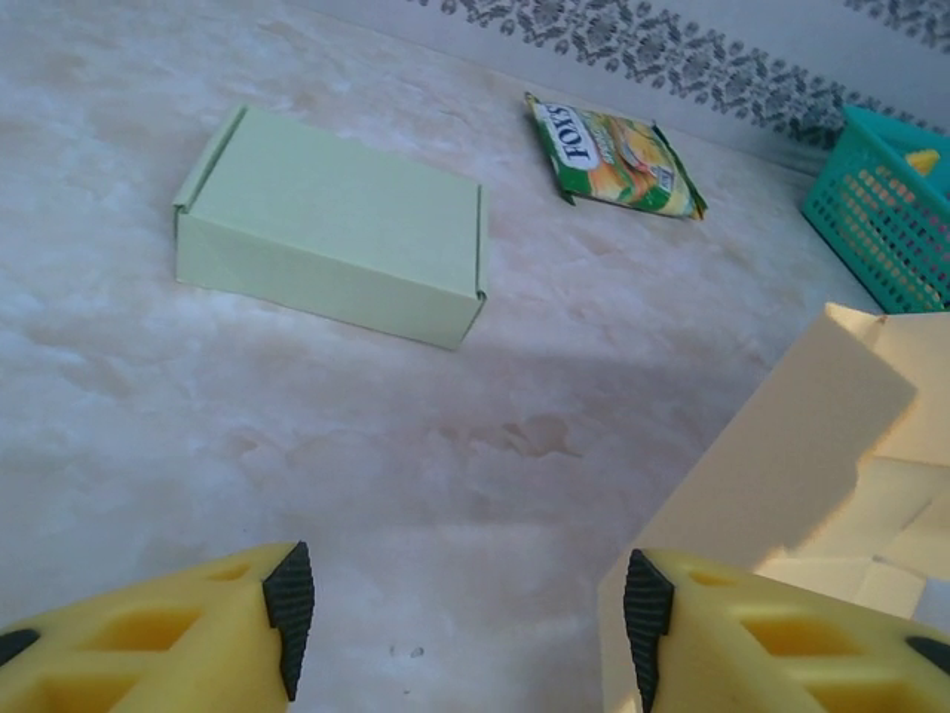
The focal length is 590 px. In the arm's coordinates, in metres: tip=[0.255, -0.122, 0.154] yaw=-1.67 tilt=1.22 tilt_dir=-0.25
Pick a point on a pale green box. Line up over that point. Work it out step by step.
Pale green box: at (302, 219)
Where the gripper would land: below the picture
Gap right in the picture ≈ -0.048 m
Gap up in the picture ≈ 0.205 m
Picture right, in the arm's axes = (cos(yaw), sin(yaw)) = (cos(-1.67), sin(-1.67)) = (-0.099, -0.995)
Picture up, in the arm's axes = (-sin(yaw), cos(yaw)) = (0.995, -0.099)
Move = gap right × picture right + gap up × picture up = -0.048 × (-0.099, -0.995) + 0.205 × (0.995, -0.099) = (0.209, 0.027) m
Goal = tip + move = (0.255, -0.122) + (0.209, 0.027) = (0.464, -0.095) m
Length of the move = √(0.209² + 0.027²) = 0.211 m
Lined up already (within 0.02 m)? 0.211 ≥ 0.02, so no
